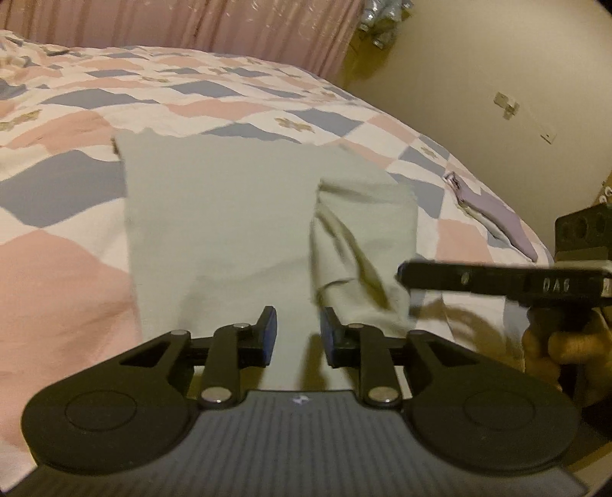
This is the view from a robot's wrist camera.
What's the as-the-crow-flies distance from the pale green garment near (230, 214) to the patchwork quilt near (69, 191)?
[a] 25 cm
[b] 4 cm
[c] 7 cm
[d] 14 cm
[d]
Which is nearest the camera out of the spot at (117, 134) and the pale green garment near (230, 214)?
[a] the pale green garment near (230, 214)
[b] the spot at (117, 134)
[a]
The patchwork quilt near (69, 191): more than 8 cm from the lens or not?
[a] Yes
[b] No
[a]
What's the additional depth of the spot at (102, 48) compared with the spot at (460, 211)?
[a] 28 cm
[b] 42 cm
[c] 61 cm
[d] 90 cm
[c]
